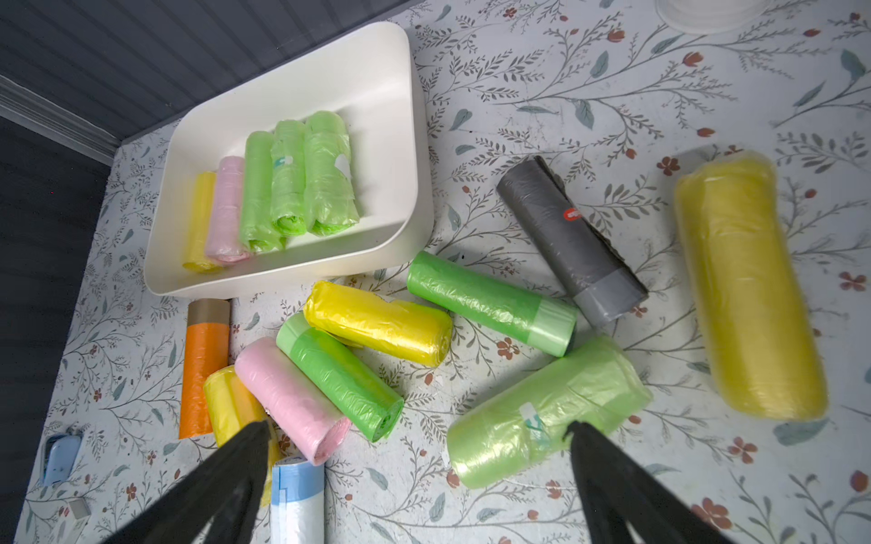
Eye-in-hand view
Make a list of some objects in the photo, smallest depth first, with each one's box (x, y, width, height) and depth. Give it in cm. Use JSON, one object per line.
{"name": "yellow bag roll", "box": [675, 152, 153, 269], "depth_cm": 19.6}
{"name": "light green bag roll", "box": [447, 336, 205, 153], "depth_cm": 21.9}
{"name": "black bag roll", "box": [497, 156, 151, 171], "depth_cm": 23.7}
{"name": "dark green bag roll", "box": [407, 251, 170, 106], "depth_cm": 24.1}
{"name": "dark green bag roll", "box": [276, 312, 128, 130], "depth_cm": 26.7}
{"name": "yellow bag roll", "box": [304, 281, 149, 86], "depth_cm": 26.8}
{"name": "white bag roll", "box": [270, 457, 55, 87], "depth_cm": 27.2}
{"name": "pink bag roll", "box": [235, 338, 116, 127], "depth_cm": 27.4}
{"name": "yellow bag roll", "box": [203, 366, 80, 141], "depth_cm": 31.8}
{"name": "light green bag roll", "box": [304, 111, 55, 125], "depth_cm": 33.5}
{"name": "light green bag roll", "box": [271, 121, 36, 115], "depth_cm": 35.2}
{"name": "orange bag roll", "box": [179, 299, 51, 140], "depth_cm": 36.3}
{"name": "light green bag roll", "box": [240, 131, 44, 121], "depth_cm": 36.6}
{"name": "pink bag roll", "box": [205, 156, 45, 107], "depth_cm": 37.5}
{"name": "white plastic bin", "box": [144, 22, 289, 276], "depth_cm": 38.7}
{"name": "yellow bag roll", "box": [182, 172, 39, 101], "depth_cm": 39.3}

